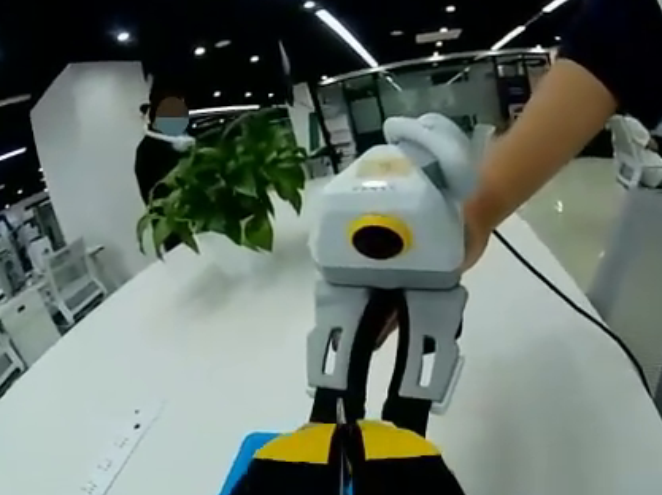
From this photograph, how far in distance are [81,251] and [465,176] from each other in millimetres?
3021

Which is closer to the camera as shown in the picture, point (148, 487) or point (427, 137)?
point (427, 137)

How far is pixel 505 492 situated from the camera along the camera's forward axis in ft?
0.578

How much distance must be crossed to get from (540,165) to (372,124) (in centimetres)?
601.7

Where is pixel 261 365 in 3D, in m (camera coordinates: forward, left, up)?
(0.419, 0.094, -0.156)

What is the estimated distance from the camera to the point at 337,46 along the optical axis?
4841 millimetres

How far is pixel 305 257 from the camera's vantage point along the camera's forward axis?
75.2 centimetres

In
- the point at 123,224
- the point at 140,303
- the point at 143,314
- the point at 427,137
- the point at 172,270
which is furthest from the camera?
the point at 123,224

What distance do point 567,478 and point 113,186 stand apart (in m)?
3.506

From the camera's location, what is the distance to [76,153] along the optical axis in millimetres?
2372

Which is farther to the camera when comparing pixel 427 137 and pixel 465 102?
pixel 465 102

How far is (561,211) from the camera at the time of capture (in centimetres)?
281.6

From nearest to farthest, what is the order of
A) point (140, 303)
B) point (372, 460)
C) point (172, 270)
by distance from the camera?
point (372, 460), point (140, 303), point (172, 270)

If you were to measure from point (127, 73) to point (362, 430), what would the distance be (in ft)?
13.499

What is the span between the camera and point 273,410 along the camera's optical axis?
337mm

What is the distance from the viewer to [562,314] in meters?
0.339

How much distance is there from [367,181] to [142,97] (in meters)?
4.018

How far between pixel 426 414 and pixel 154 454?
33.5 centimetres

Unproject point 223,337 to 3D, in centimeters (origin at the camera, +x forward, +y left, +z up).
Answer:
(51.5, 17.8, -14.4)

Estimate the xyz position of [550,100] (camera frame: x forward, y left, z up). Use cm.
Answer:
(21.1, -17.5, 12.4)

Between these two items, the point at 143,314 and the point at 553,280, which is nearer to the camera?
the point at 553,280

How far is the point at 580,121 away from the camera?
0.203m

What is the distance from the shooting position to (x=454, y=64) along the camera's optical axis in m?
5.179
